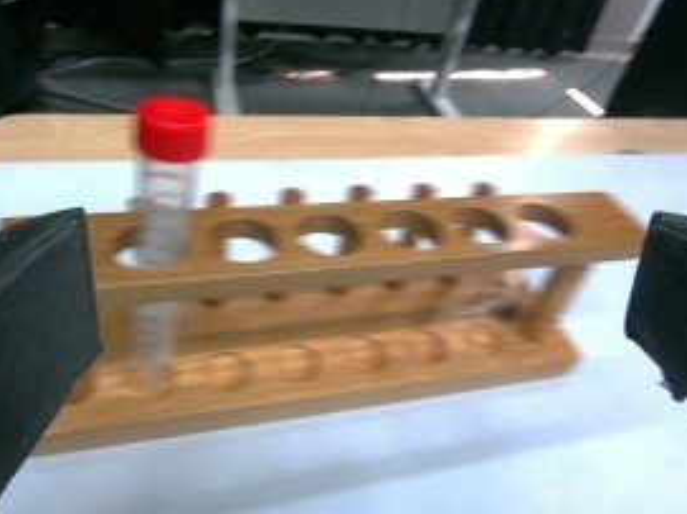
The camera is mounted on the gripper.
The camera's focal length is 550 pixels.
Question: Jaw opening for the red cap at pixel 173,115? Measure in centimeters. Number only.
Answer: 1.8

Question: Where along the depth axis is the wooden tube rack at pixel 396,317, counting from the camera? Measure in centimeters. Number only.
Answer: 26.2

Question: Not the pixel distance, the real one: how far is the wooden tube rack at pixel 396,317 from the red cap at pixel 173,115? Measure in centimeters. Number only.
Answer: 15.7

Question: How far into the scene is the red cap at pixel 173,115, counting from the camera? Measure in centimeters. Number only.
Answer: 14.8

